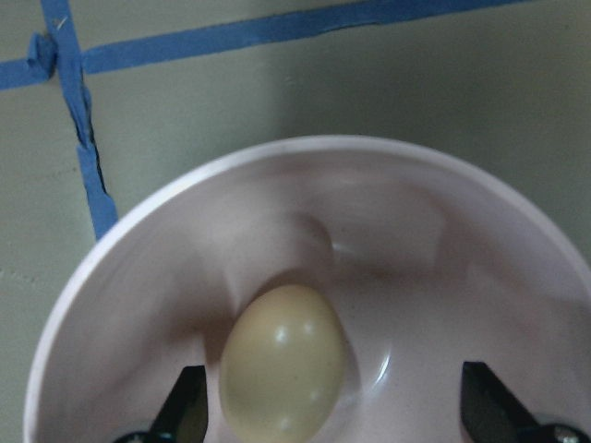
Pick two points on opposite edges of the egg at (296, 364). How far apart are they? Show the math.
Physical size: about 4.4 cm
Edge pixels: (221, 364), (344, 364)
Apparent size = 344 - 221 = 123 px
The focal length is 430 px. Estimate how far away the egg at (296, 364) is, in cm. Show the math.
Distance = focal length * physical size / apparent size = 430 * 4.4 / 123 = 15.4 cm
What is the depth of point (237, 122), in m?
0.165
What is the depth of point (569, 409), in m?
0.121
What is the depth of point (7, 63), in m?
0.158
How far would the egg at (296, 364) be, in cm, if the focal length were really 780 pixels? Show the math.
Distance = focal length * physical size / apparent size = 780 * 4.4 / 123 = 27.9 cm
